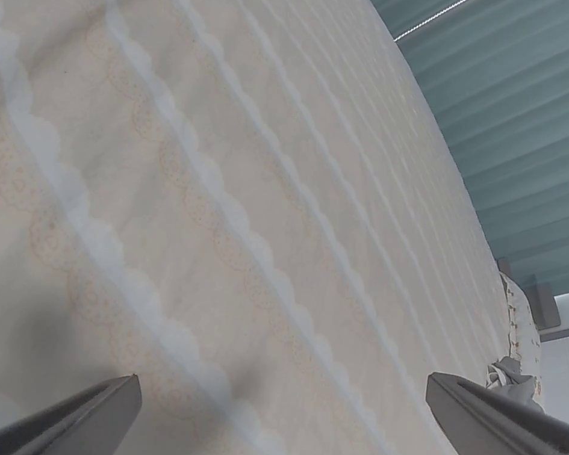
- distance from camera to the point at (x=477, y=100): 1.28 meters
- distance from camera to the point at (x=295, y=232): 0.23 meters
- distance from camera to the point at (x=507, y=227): 1.49 meters
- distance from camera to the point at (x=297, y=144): 0.26 meters
